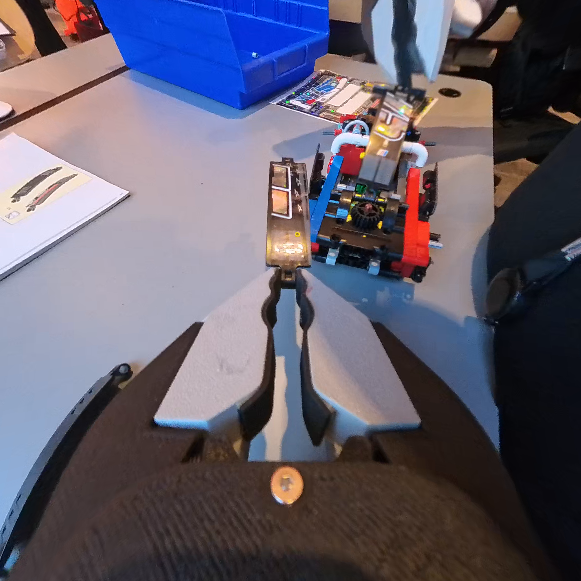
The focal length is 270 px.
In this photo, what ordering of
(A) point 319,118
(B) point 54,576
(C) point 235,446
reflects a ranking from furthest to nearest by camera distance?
(A) point 319,118, (C) point 235,446, (B) point 54,576

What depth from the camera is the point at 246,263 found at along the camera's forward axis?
230mm

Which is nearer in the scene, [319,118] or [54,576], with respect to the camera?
[54,576]

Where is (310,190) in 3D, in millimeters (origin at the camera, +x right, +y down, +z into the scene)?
(15, -77, 211)

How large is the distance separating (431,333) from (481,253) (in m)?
0.105

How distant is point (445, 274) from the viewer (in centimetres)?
22.7

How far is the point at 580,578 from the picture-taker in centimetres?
11.3

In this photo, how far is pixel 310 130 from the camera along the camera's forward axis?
1.190 ft

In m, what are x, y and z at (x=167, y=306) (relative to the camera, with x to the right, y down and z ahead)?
(-0.093, 0.012, 0.203)

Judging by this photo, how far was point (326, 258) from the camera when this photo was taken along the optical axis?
211 millimetres

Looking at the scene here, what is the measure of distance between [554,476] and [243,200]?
0.291 metres

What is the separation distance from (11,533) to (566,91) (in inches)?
53.22

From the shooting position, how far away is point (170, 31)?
1.183ft

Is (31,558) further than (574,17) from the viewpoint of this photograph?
No

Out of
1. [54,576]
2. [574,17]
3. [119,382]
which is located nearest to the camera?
[54,576]

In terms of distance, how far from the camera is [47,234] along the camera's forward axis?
0.782 ft

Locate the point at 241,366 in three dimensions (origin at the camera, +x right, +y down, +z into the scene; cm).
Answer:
(-1.4, 2.2, 7.8)

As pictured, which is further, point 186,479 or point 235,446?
point 235,446

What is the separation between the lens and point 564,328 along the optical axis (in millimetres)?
142

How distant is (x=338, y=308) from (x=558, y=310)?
0.137 m

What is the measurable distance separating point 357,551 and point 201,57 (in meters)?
0.489

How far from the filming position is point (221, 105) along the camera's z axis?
1.305ft

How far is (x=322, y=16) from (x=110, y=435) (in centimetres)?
58.4
